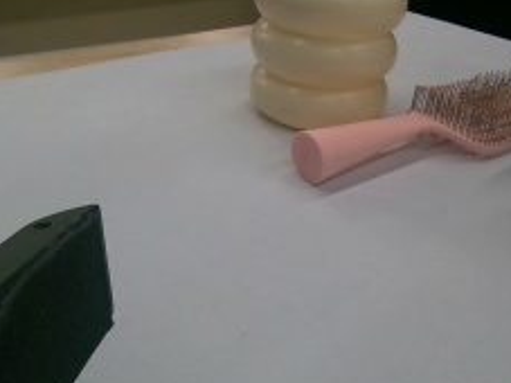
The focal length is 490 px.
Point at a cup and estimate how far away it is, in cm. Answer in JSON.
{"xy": [329, 3], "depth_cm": 29.0}
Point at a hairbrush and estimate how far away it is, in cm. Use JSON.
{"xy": [478, 111], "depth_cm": 35.5}
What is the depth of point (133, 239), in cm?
23.2
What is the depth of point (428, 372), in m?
0.184
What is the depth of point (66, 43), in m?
1.483
